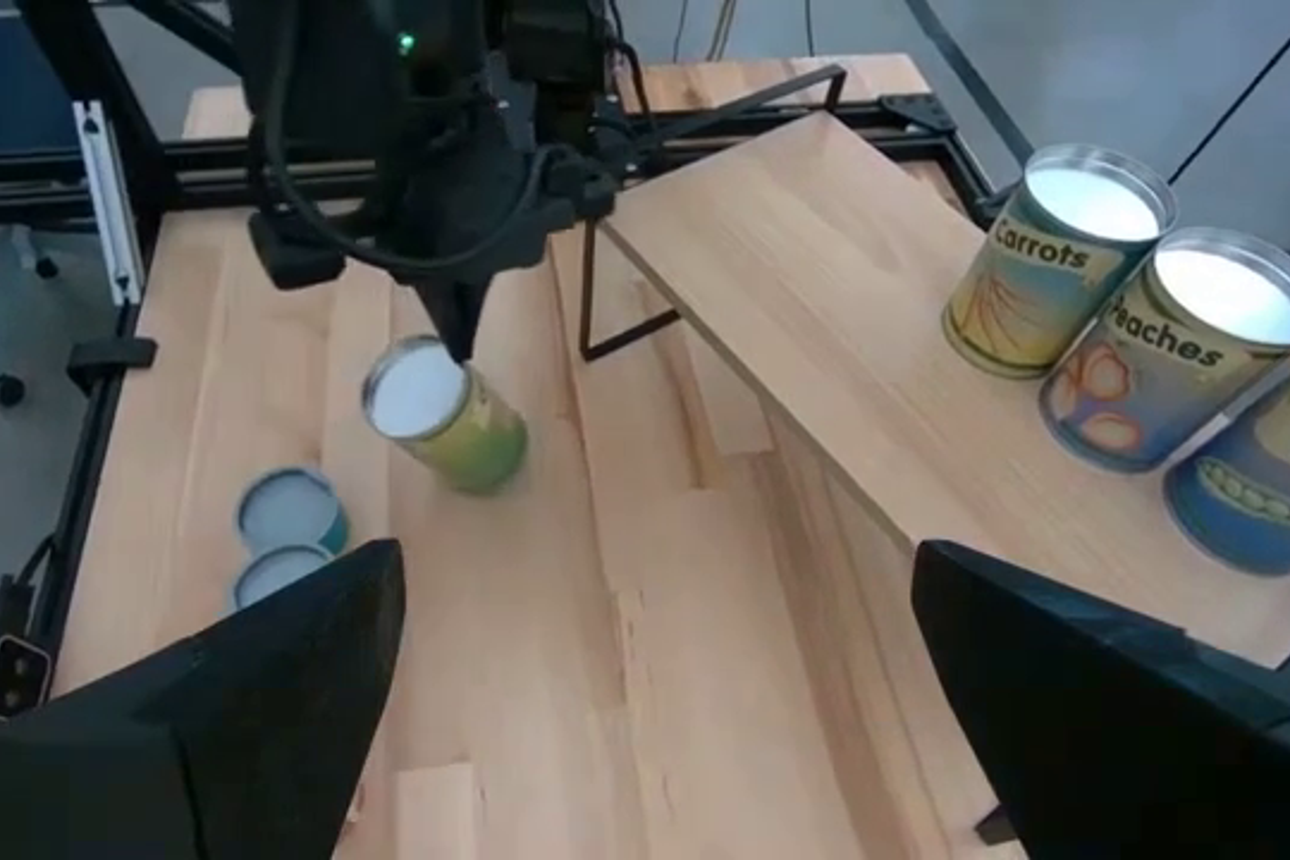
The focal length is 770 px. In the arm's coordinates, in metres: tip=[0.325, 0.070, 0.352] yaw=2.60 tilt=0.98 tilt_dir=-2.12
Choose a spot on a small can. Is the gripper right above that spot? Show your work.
Small can: at (431, 404)
Where the gripper would land: below the picture
Offset right in the picture ≈ -0.102 m
Offset up in the picture ≈ 0.228 m
Picture right, in the arm's axes = (cos(yaw), sin(yaw)) = (cos(2.60), sin(2.60)) = (-0.857, 0.516)
Picture up, in the arm's axes = (-sin(yaw), cos(yaw)) = (-0.516, -0.857)
Move = offset right · picture right + offset up · picture up = -0.102 · (-0.857, 0.516) + 0.228 · (-0.516, -0.857) = (-0.030, -0.248) m
Goal = tip + move = (0.325, 0.070) + (-0.030, -0.248) = (0.295, -0.178) m
Distance to move = √((-0.030)² + (-0.248)²) = 0.250 m
Lined up (within 0.02 m)? 0.250 ≥ 0.02, so no
